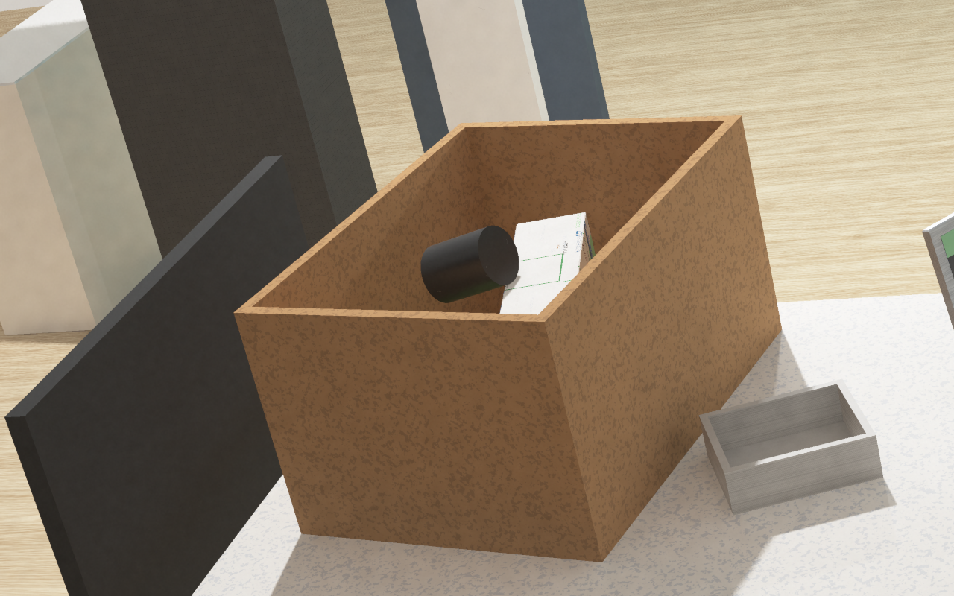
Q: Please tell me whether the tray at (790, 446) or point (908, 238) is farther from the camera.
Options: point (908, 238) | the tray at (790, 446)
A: point (908, 238)
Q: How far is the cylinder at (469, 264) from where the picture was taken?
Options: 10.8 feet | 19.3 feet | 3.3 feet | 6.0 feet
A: 6.0 feet
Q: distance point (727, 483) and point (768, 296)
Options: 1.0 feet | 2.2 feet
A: 1.0 feet
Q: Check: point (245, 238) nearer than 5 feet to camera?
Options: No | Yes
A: No
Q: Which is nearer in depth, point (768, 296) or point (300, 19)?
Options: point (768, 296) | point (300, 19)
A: point (768, 296)
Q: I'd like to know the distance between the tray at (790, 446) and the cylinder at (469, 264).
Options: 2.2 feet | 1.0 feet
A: 1.0 feet
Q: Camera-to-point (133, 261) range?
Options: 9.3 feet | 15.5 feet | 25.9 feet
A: 15.5 feet
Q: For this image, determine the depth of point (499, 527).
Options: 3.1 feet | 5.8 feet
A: 5.8 feet
